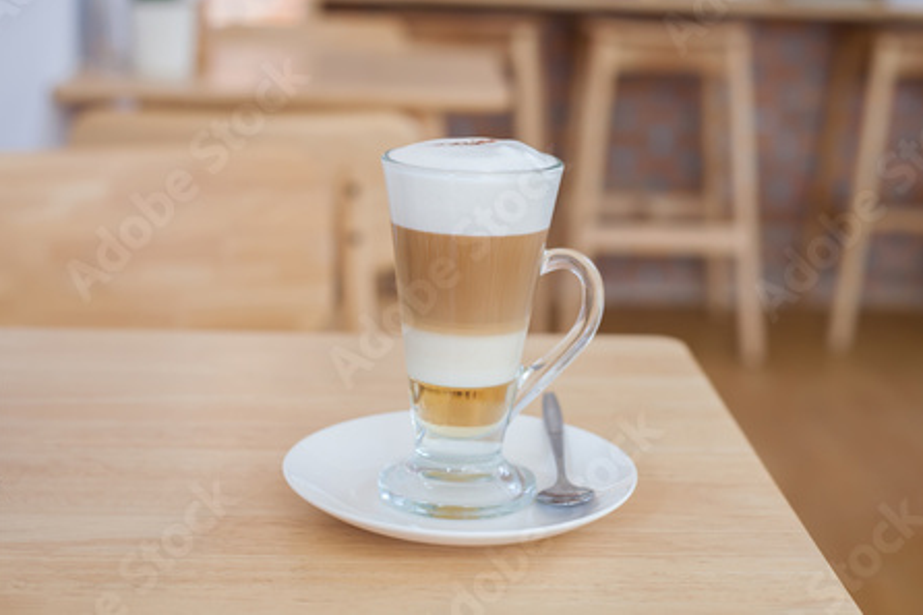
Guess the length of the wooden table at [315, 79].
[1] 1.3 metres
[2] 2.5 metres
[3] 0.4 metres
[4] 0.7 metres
[4]
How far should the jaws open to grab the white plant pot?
0.1 metres
